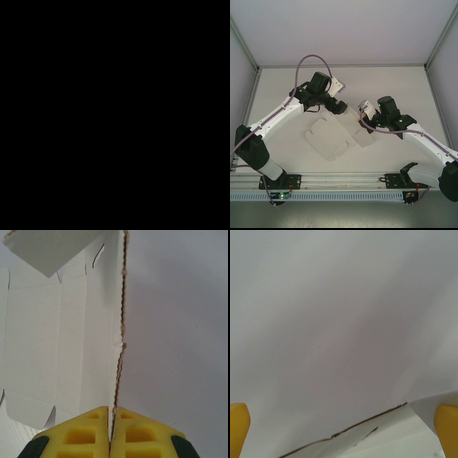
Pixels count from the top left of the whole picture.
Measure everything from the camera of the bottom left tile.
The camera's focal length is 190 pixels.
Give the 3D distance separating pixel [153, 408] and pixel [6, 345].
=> roughly 229mm
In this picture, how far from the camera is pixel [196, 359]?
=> roughly 247mm
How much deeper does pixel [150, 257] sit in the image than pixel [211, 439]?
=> roughly 122mm
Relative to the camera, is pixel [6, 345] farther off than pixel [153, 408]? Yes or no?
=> yes
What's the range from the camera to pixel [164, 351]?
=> roughly 257mm
